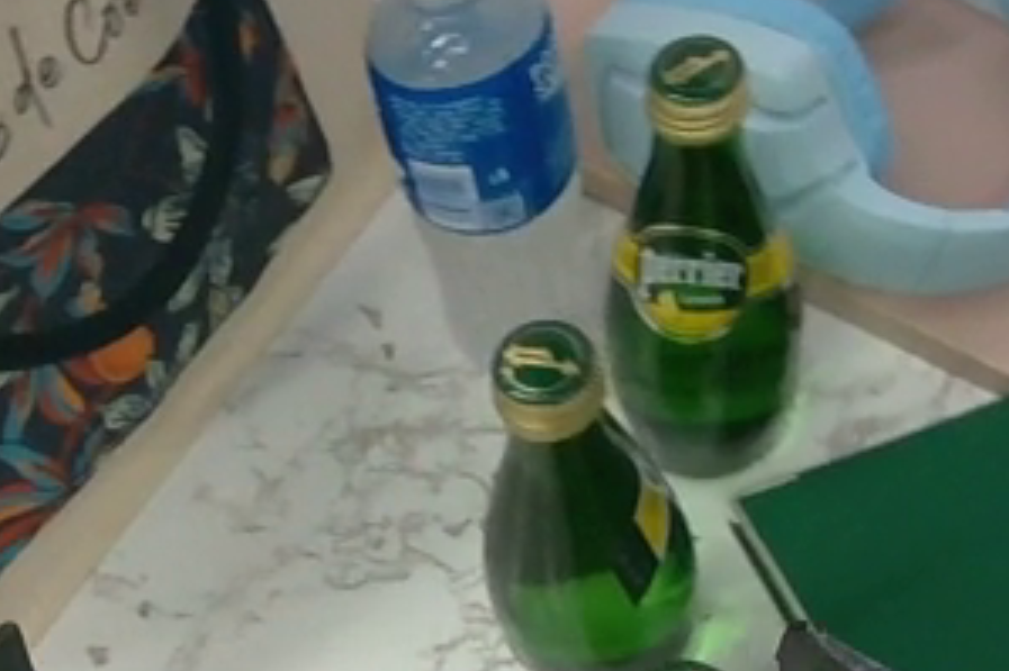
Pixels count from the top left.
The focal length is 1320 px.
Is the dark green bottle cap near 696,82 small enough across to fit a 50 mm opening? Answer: yes
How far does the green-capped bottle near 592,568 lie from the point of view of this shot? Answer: It's 372 mm away.
